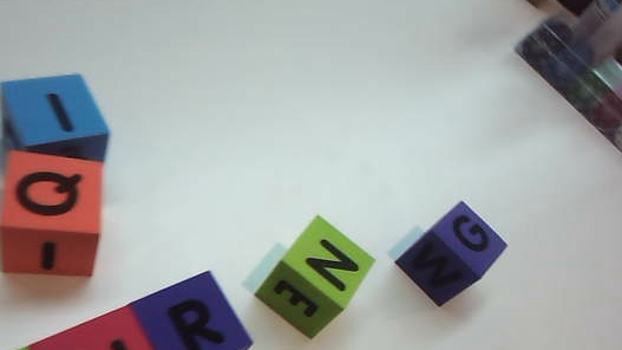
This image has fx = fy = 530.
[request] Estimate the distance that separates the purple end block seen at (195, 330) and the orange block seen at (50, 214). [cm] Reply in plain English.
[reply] The distance separating the purple end block seen at (195, 330) and the orange block seen at (50, 214) is roughly 10.1 cm.
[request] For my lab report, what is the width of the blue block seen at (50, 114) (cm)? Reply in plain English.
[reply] The estimated width of the blue block seen at (50, 114) is 5.8 cm.
